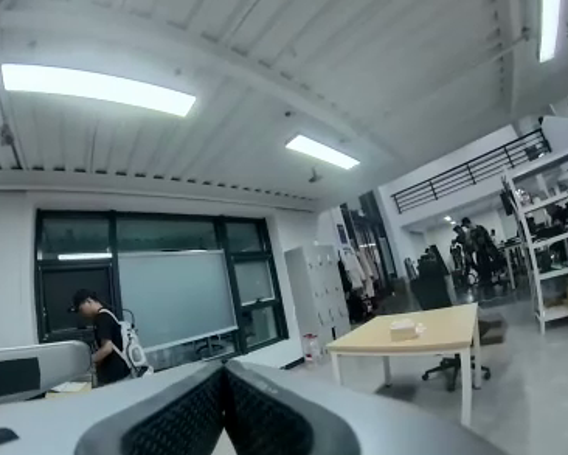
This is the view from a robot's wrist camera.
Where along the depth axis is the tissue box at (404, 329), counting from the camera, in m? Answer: about 1.43 m
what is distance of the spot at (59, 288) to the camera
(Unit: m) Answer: about 1.75 m
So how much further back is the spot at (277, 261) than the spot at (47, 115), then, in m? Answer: about 2.78 m
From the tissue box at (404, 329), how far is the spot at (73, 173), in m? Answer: about 3.35 m
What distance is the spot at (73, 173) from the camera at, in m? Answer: about 1.91 m
